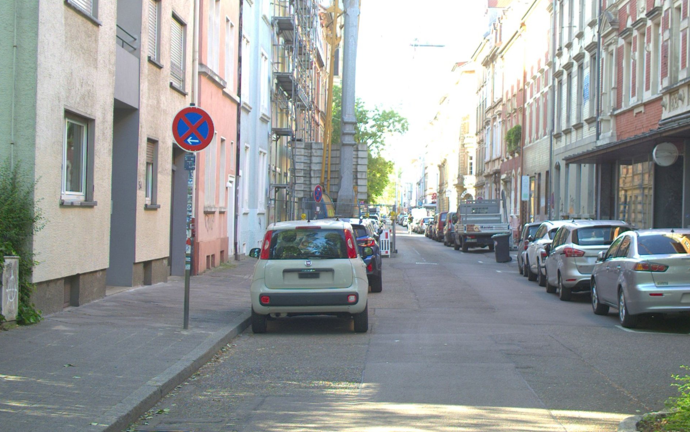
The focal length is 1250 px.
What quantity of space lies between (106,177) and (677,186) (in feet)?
60.3

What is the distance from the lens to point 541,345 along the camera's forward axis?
15487 mm

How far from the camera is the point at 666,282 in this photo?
59.3 ft

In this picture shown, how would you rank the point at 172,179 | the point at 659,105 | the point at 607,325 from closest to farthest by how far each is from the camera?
the point at 607,325
the point at 172,179
the point at 659,105

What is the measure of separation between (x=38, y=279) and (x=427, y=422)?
24.8ft

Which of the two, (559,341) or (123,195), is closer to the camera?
(559,341)

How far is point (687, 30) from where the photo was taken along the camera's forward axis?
32538mm

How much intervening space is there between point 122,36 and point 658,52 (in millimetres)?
20495

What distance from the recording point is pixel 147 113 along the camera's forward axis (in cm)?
2268

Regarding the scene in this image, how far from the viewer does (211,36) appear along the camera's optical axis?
29190mm

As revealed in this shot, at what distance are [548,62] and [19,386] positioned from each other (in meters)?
55.6

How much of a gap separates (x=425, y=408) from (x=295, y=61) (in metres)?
45.1

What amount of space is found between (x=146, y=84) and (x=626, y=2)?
2421cm

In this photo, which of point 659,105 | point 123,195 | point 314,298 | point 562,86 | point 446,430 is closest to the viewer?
point 446,430

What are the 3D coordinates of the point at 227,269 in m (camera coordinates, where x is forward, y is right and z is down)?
(30.48, -2.86, 1.30)

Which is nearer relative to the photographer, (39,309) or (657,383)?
(657,383)

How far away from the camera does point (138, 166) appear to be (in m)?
22.7

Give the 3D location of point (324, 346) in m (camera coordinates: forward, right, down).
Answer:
(15.19, -0.25, 1.58)

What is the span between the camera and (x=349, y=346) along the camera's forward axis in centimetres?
1516

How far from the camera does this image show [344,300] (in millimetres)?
16722

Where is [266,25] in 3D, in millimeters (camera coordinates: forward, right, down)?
(41876, -2653, -6353)

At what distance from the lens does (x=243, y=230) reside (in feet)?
123

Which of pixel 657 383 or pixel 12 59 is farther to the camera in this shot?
pixel 12 59
